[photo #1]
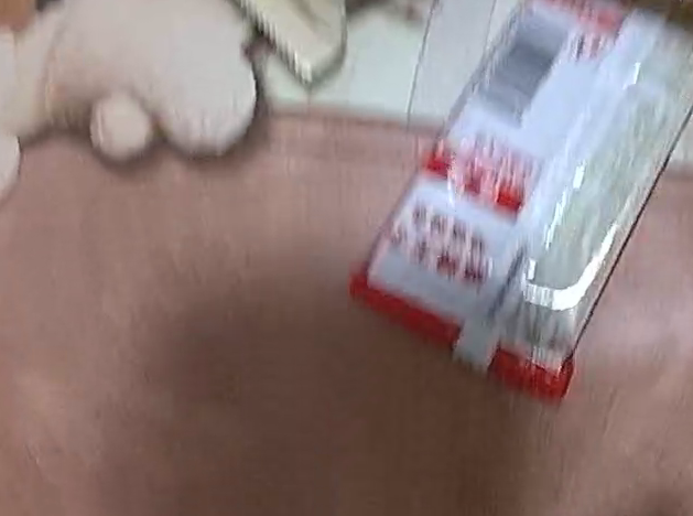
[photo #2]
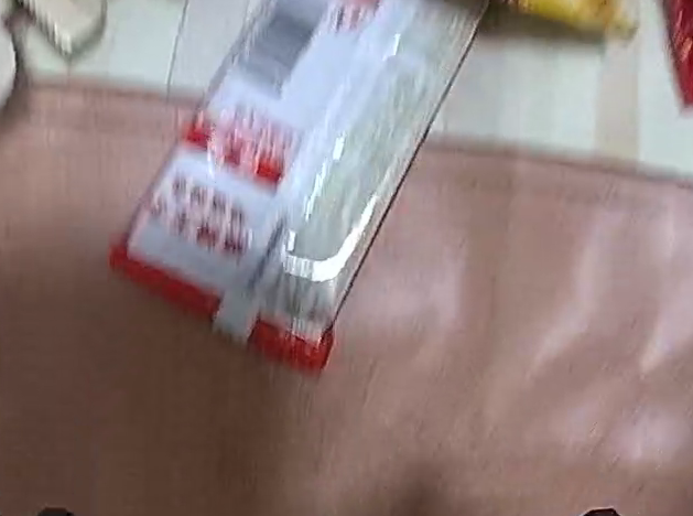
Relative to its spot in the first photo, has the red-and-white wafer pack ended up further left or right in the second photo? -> left
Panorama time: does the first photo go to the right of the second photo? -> no
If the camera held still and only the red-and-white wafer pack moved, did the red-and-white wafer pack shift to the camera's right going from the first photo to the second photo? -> no
